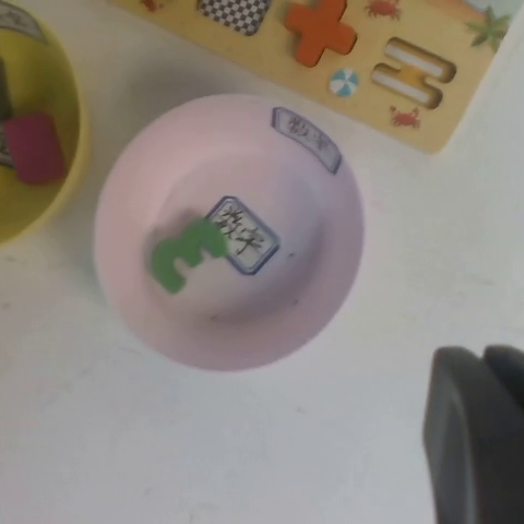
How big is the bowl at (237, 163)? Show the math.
Real size ≈ 12.1 cm
Edge pixels: (167, 356), (290, 110)
Size in the image = sqrt((290 - 167)^2 + (356 - 110)^2) = 275 px
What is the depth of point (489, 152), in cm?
31.2
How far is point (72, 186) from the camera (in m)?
0.314
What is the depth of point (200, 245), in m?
0.323
